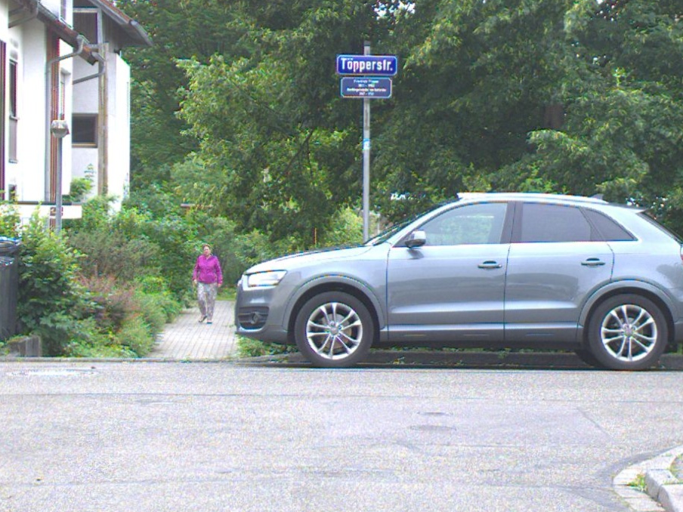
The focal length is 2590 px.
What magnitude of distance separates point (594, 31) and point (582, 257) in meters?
2.98

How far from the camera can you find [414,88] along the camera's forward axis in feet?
82.4

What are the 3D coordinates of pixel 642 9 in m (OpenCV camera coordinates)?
(3.49, -2.84, 29.99)

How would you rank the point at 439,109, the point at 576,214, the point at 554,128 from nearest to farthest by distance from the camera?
1. the point at 576,214
2. the point at 439,109
3. the point at 554,128

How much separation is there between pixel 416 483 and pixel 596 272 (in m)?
9.24

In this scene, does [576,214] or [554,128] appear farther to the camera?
[554,128]

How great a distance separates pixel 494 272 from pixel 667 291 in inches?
60.5

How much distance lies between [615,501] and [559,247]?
31.8 feet

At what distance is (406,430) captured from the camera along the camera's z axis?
677 inches

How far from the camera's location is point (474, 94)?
28.6 metres

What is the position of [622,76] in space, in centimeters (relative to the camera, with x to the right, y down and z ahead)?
(315, -200, 2903)

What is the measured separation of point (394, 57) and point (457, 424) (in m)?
8.38

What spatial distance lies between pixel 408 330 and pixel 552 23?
5494mm

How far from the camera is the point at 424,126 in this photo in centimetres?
2866

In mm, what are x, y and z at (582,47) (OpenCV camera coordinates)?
(2438, -2087, 26144)

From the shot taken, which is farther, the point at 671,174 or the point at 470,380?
the point at 671,174

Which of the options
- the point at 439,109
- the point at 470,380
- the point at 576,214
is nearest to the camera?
the point at 470,380

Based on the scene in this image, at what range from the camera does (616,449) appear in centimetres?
1610

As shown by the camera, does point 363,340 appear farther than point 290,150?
No

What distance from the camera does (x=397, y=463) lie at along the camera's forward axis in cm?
1512

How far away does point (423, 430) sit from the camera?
17156 mm

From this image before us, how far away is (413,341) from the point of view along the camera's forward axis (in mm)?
22819

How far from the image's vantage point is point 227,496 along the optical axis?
13.2m
